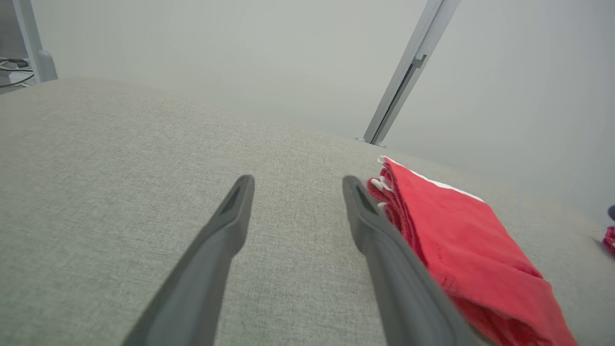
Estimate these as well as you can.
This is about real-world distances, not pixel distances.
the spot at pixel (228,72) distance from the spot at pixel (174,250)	58.0 centimetres
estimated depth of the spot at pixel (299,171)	28.2 centimetres
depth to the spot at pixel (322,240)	20.8 centimetres
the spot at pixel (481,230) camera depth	19.9 centimetres
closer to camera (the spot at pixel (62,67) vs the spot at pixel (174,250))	The spot at pixel (174,250)
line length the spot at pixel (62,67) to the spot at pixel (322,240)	95.6 centimetres
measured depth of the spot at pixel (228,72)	64.0 centimetres
